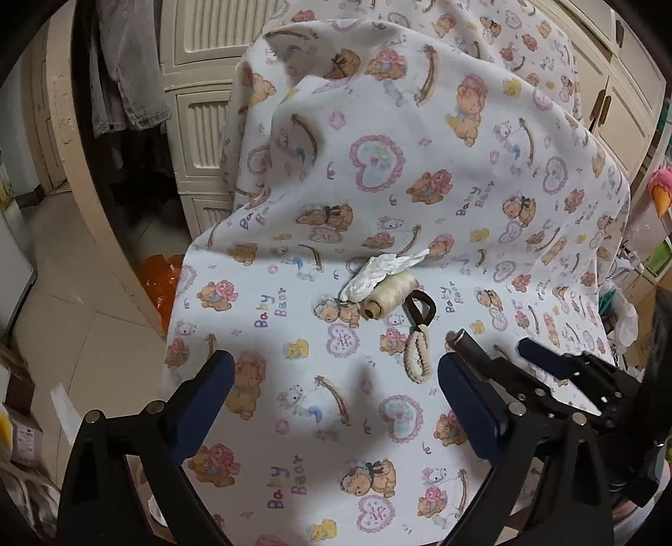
Operator: How far into the scene is pixel 176,240, counting from the camera?
(A) 10.7 cm (B) 79.4 cm (C) 40.6 cm (D) 20.8 cm
Robot: (B) 79.4 cm
Operator: Checking: how far is the orange bag at 162,273 from the bear-print cloth at 378,168?
(A) 102.6 cm (B) 62.4 cm (C) 168.6 cm
Robot: (B) 62.4 cm
Operator: Estimate the distance from the camera to the orange bag at 162,273.
(A) 227.2 cm (B) 55.1 cm (C) 111.9 cm
Robot: (B) 55.1 cm
